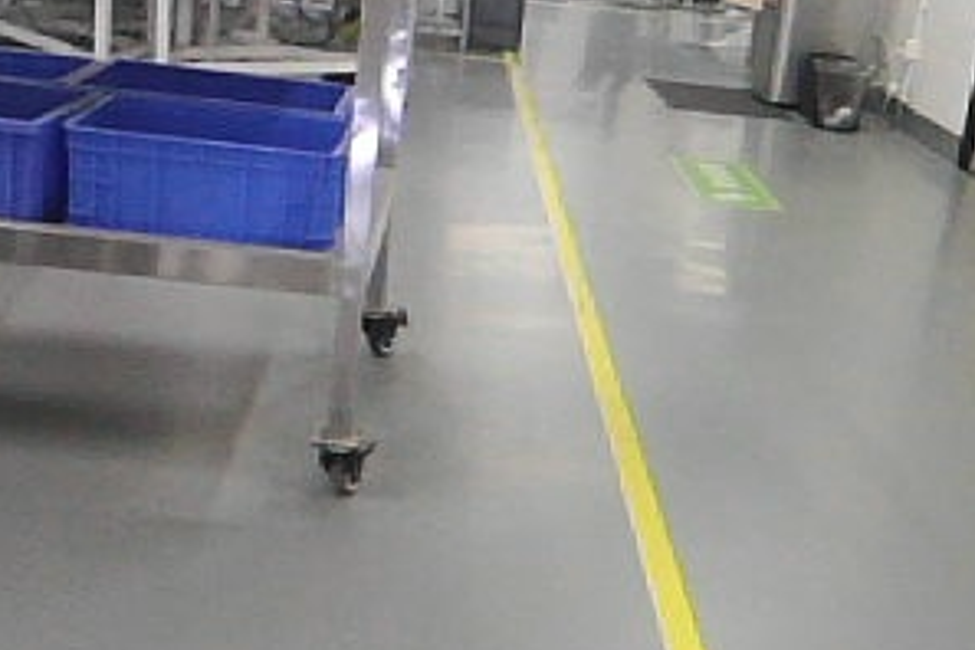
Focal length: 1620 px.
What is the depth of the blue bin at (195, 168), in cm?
233.5
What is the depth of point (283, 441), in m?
2.69
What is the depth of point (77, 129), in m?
2.34
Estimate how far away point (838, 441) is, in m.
3.03
